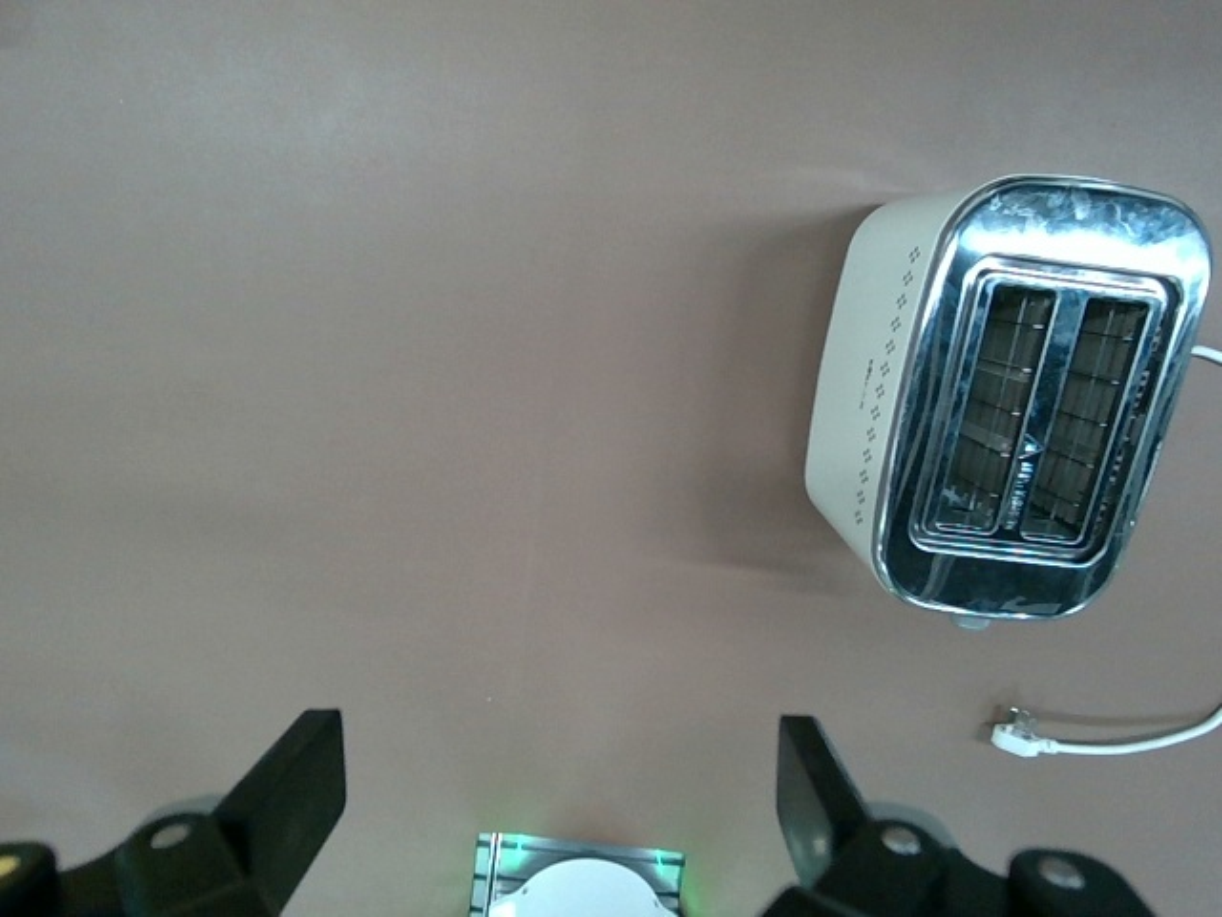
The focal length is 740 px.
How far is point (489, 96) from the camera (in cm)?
52.4
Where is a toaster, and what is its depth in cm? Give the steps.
Position in the image: (1012, 333)
Edges: (938, 609), (1051, 177)
Apparent size = √((1051 - 938)² + (609 - 177)²) = 447 px
Physical size ≈ 24.4 cm
Depth = focal length × physical size / apparent size = 740 × 24.4 / 447 = 40.4 cm
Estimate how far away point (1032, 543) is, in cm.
43.0
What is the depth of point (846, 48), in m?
0.521
